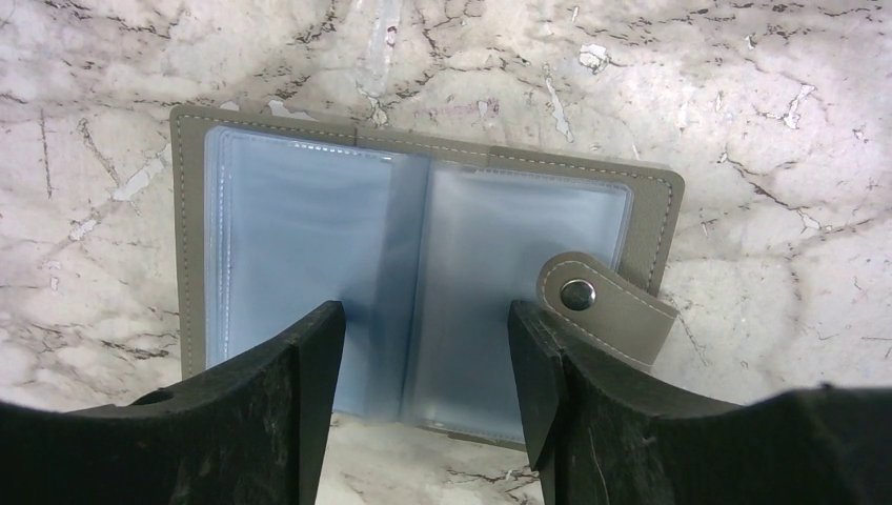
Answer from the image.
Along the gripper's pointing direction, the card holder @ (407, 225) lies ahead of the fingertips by 25 millimetres.
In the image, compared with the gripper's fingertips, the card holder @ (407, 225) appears higher.
